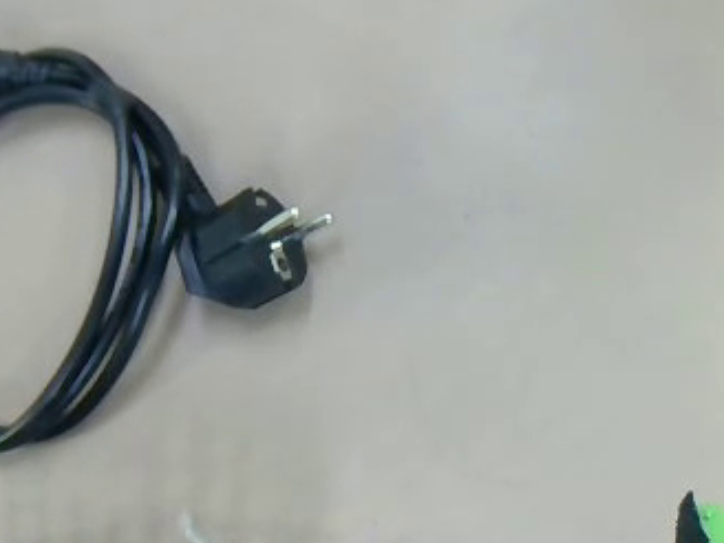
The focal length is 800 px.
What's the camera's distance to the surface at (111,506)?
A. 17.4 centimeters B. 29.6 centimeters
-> B. 29.6 centimeters
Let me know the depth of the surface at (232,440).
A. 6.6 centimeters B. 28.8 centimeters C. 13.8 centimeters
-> B. 28.8 centimeters
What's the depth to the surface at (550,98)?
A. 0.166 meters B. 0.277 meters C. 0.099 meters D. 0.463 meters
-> B. 0.277 meters
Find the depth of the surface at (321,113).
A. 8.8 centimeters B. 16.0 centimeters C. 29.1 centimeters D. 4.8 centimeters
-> C. 29.1 centimeters
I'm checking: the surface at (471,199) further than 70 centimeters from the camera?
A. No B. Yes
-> A. No
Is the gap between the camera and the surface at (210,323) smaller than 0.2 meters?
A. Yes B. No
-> B. No
